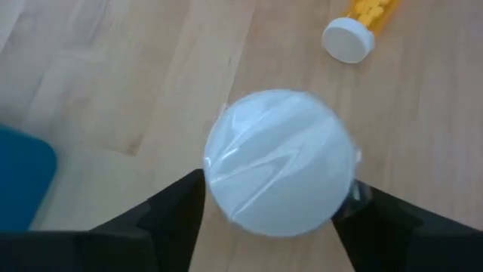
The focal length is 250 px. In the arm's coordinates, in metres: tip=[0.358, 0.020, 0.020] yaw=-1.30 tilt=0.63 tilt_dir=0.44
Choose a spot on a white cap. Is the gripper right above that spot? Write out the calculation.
White cap: at (279, 162)
Spot straight below the gripper: (266, 180)
Gap right in the image: about 0.005 m
Gap up in the image: about 0.001 m
Image right, in the arm's axes = (cos(yaw), sin(yaw)) = (cos(-1.30), sin(-1.30)) = (0.267, -0.964)
Image up, in the arm's axes = (-sin(yaw), cos(yaw)) = (0.964, 0.267)
Move = gap right * image right + gap up * image up = 0.005 * (0.267, -0.964) + 0.001 * (0.964, 0.267) = (0.002, -0.005) m
Goal = tip + move = (0.358, 0.020) + (0.002, -0.005) = (0.360, 0.015) m
Distance to move = sqrt(0.002^2 + (-0.005)^2) = 0.005 m
Lined up (within 0.02 m)? 0.005 < 0.02, so yes
